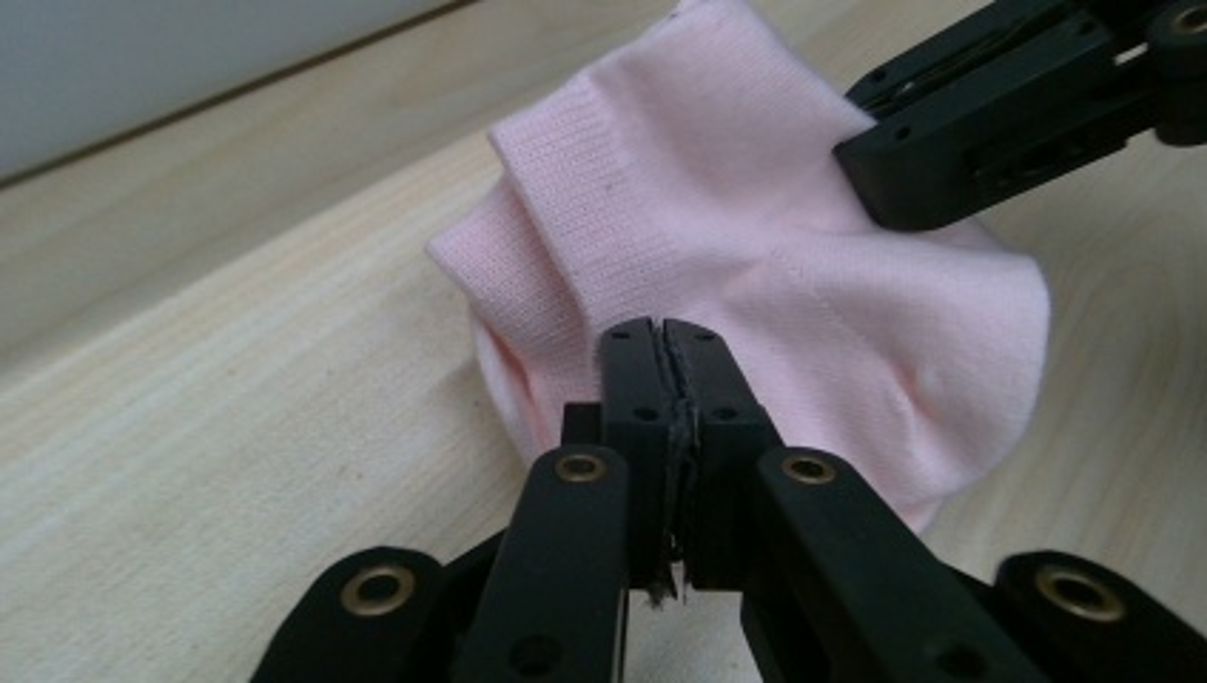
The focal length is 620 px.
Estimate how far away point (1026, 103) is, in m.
0.09
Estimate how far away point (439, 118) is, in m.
0.16
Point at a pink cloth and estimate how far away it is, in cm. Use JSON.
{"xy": [673, 209], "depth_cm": 10.6}
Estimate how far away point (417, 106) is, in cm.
16.3
